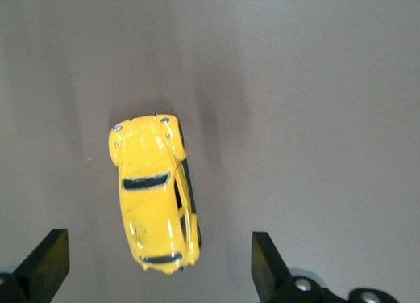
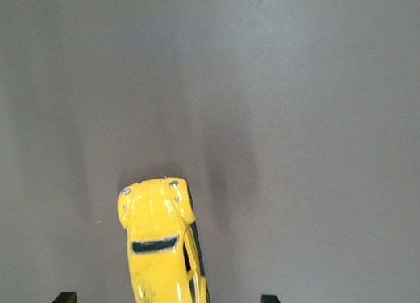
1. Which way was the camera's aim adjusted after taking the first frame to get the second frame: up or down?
up
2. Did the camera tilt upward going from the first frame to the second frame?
yes
